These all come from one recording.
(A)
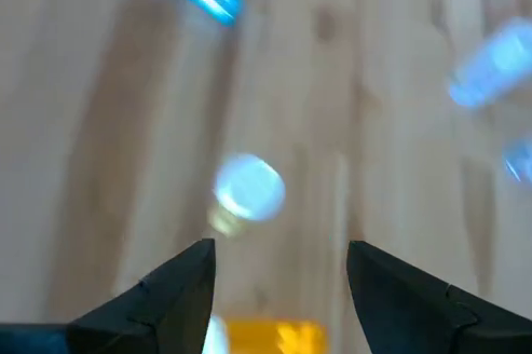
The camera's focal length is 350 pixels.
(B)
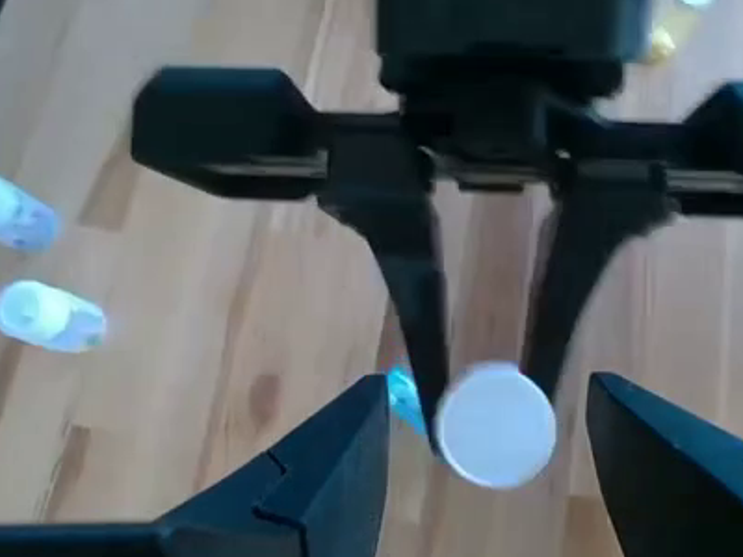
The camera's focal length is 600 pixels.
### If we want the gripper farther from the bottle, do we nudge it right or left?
right

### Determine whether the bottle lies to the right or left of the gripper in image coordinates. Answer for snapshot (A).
right

